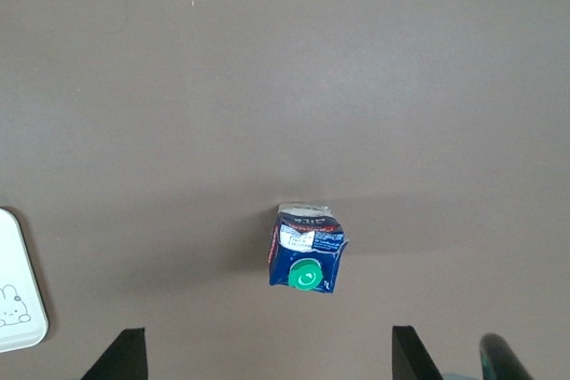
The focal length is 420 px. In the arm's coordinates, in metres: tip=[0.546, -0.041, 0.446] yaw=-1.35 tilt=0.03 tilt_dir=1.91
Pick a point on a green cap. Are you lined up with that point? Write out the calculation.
Green cap: at (305, 272)
Where the gripper would land: (296, 185)
Error right in the picture ≈ 0.013 m
Error up in the picture ≈ -0.059 m
Picture right, in the arm's axes = (cos(yaw), sin(yaw)) = (cos(-1.35), sin(-1.35)) = (0.219, -0.976)
Picture up, in the arm's axes = (-sin(yaw), cos(yaw)) = (0.976, 0.219)
Move = error right × picture right + error up × picture up = 0.013 × (0.219, -0.976) + (-0.059) × (0.976, 0.219) = (-0.055, -0.026) m
New position = tip + move = (0.546, -0.041) + (-0.055, -0.026) = (0.491, -0.067) m
Length of the move = √((-0.055)² + (-0.026)²) = 0.061 m
Lined up (within 0.02 m)? 0.061 ≥ 0.02, so no
